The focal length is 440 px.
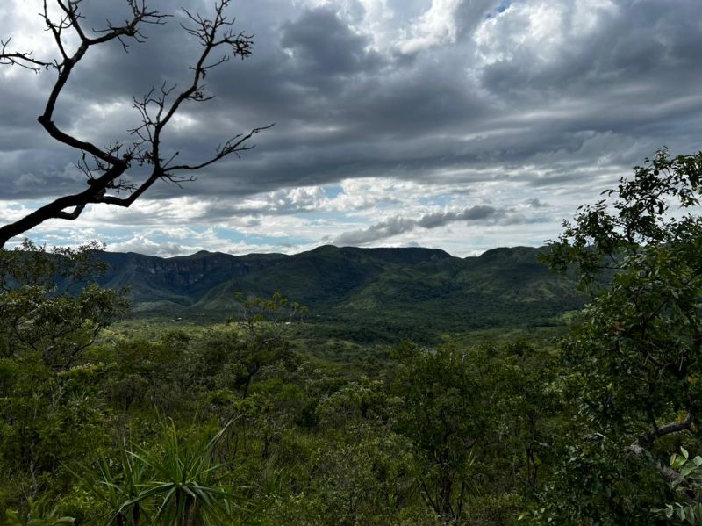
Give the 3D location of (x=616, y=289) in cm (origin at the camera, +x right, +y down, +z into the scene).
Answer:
(374, 37, 613)

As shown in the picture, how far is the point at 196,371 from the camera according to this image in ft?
141

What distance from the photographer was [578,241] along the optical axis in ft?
30.3

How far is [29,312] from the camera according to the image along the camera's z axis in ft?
86.6

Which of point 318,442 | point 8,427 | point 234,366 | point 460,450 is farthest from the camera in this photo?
point 234,366

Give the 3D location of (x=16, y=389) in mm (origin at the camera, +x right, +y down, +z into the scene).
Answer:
(-10513, 3968, 13664)

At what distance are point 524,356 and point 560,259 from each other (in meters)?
24.5

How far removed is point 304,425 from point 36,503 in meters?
43.2

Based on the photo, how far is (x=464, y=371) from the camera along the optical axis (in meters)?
17.7

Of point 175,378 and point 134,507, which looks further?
point 175,378

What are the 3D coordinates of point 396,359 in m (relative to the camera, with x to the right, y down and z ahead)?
(1.88, 4.01, 18.08)

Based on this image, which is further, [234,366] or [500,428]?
[234,366]

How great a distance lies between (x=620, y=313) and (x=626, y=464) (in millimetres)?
2299

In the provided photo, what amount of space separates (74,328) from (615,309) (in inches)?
1220

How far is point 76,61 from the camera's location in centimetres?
546

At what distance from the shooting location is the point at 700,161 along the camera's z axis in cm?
828

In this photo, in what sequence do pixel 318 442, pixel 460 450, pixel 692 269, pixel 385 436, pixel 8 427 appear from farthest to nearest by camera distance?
pixel 318 442 → pixel 385 436 → pixel 460 450 → pixel 8 427 → pixel 692 269

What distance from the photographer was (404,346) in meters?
17.4

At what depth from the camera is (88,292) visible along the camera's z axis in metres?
29.0

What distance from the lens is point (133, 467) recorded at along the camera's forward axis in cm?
709

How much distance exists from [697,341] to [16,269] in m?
41.4

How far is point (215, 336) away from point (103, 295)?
45.2ft

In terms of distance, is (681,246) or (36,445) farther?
(36,445)
